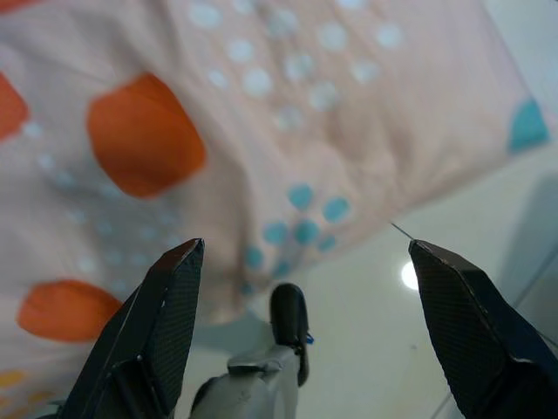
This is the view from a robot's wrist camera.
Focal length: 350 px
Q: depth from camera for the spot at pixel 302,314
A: 21.4 inches
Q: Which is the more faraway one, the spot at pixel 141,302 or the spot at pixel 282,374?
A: the spot at pixel 282,374
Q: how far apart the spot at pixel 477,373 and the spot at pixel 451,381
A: 0.6 inches
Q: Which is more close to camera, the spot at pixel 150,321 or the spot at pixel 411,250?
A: the spot at pixel 150,321
